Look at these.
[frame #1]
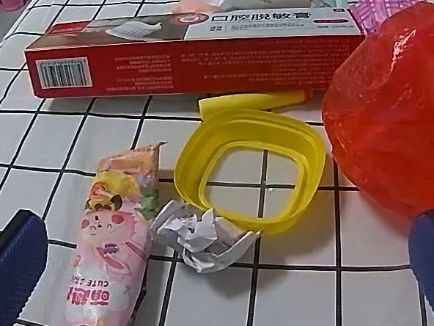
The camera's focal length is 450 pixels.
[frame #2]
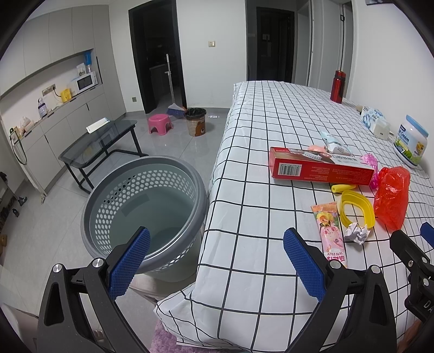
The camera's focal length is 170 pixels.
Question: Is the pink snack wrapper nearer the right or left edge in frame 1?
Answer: left

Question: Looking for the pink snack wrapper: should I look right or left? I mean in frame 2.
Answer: right

